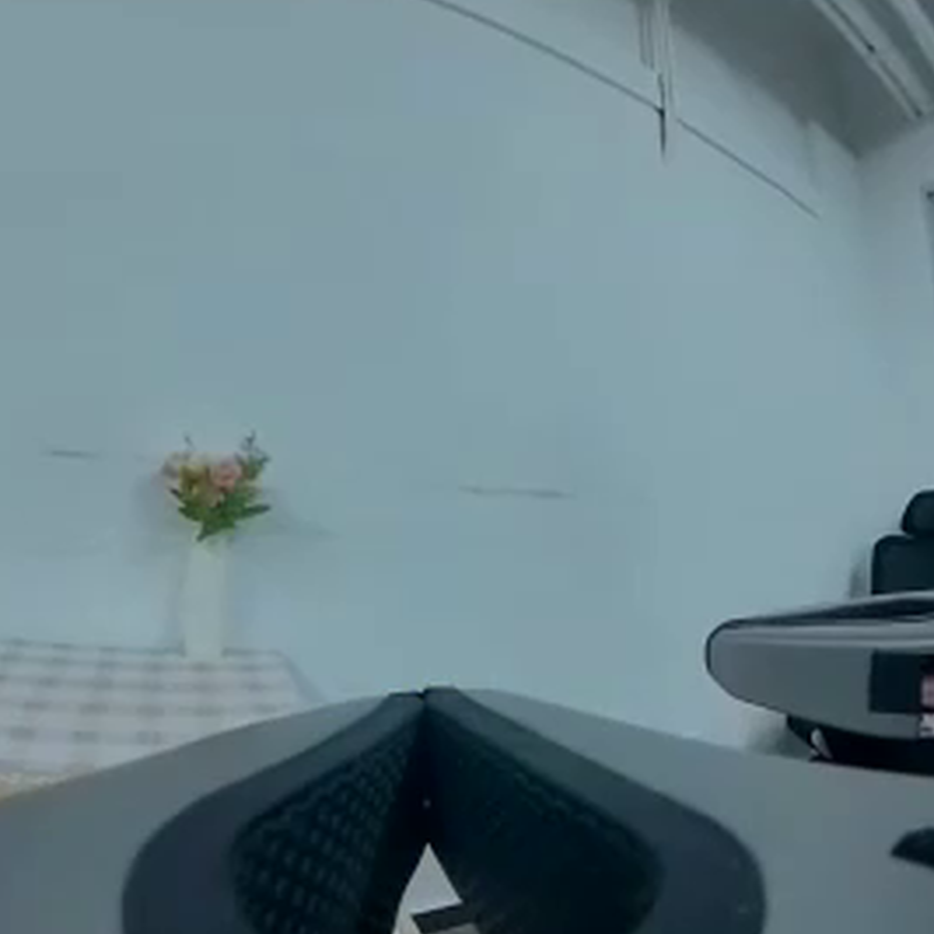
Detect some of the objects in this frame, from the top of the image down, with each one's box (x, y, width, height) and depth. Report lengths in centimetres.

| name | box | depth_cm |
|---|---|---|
| pink flower bouquet | [161, 434, 108, 108] | 73.6 |
| white flower vase | [178, 539, 49, 122] | 77.8 |

